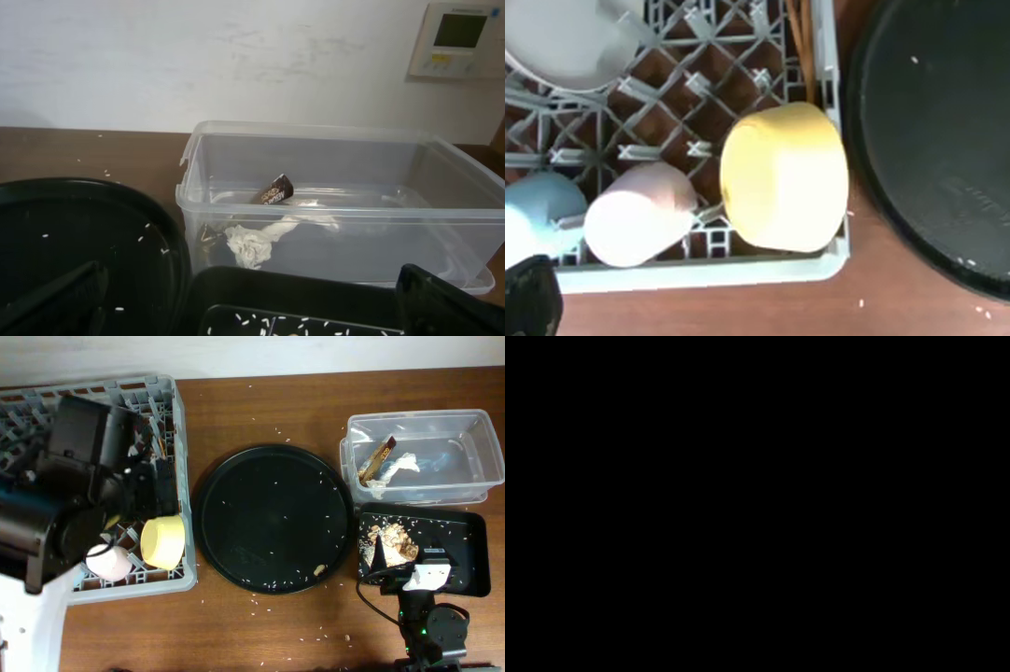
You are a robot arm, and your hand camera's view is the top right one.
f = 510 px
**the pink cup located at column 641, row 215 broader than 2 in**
Yes

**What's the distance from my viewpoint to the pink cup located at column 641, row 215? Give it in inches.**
14.5 in.

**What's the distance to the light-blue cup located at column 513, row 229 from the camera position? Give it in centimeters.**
36.5 cm, roughly.

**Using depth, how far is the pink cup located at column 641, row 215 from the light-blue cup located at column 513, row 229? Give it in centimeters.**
Approximately 9.3 cm.

